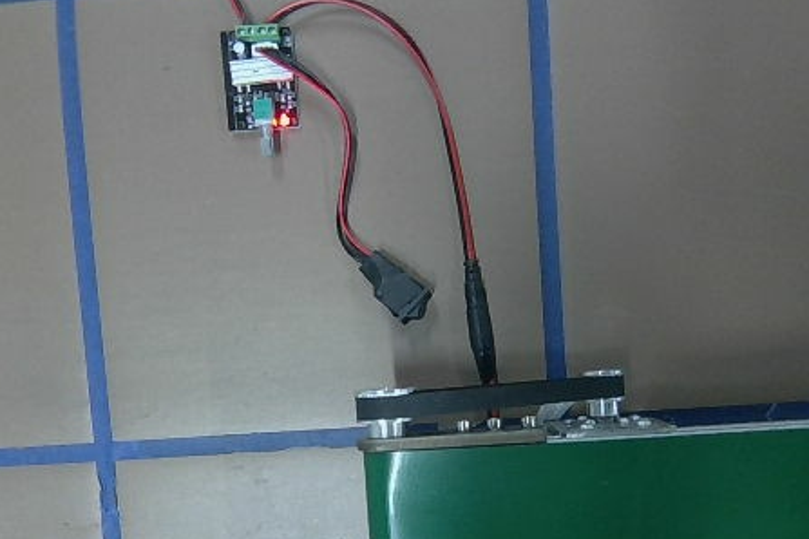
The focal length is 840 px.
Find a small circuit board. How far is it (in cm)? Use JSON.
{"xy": [257, 85], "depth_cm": 41.8}
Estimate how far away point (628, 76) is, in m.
0.415
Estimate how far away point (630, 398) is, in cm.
42.4
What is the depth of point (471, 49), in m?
0.418
